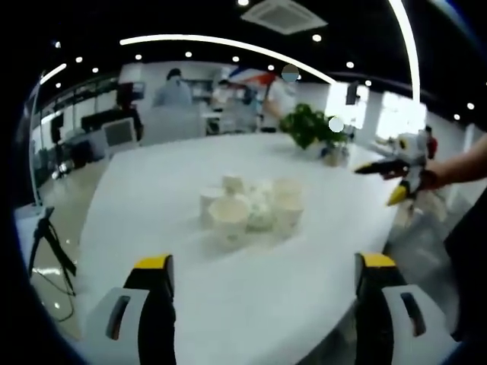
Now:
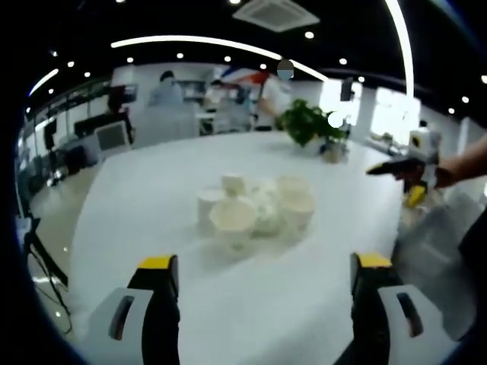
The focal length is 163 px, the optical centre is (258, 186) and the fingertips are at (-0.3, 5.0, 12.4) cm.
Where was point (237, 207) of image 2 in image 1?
[233, 204]
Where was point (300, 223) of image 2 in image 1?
[292, 221]
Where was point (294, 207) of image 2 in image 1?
[285, 206]
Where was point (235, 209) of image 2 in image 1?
[231, 206]
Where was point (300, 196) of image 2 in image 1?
[292, 197]
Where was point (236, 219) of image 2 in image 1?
[232, 214]
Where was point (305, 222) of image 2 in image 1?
[296, 220]
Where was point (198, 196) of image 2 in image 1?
[201, 193]
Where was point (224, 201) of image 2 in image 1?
[222, 198]
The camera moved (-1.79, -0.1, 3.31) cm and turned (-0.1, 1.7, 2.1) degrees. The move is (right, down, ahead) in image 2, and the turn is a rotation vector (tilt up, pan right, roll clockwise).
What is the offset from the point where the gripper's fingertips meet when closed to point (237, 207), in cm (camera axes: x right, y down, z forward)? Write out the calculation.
Match in image 1: (233, 204)
Lens distortion: small
With the camera's turn undone = (233, 204) rotated by (0.1, -1.7, -2.1) degrees = (229, 205)
Disparity in x = 229 − 237 = -8 px, too small to triangulate
Estimated depth ≈ 25.8 cm
Right of the camera = (x − centre x) × depth / focal length = (237 − 258) × 25.8 / 163 = -3.3 cm
Down from the camera = (y − centre y) × depth / focal length = (207 − 186) × 25.8 / 163 = 3.3 cm
From the fingertips = (right, down, depth) − fingertips = (-3.3, 3.3, 25.8) − (-0.3, 5.0, 12.4) = (-3.0, -1.7, 13.4) cm
Between the fingers? no
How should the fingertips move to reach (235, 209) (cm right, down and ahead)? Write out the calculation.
Match in image 1: (231, 206)
Lens distortion: small
With the camera's turn undone = (231, 206) rotated by (0.1, -1.7, -2.1) degrees = (227, 207)
Disparity in x = 227 − 235 = -8 px, too small to triangulate
Estimated depth ≈ 25.5 cm
Right of the camera = (x − centre x) × depth / focal length = (235 − 258) × 25.5 / 163 = -3.6 cm
Down from the camera = (y − centre y) × depth / focal length = (209 − 186) × 25.5 / 163 = 3.6 cm
From the fingertips = (right, down, depth) − fingertips = (-3.6, 3.6, 25.5) − (-0.3, 5.0, 12.4) = (-3.3, -1.4, 13.1) cm
Between the fingers? no
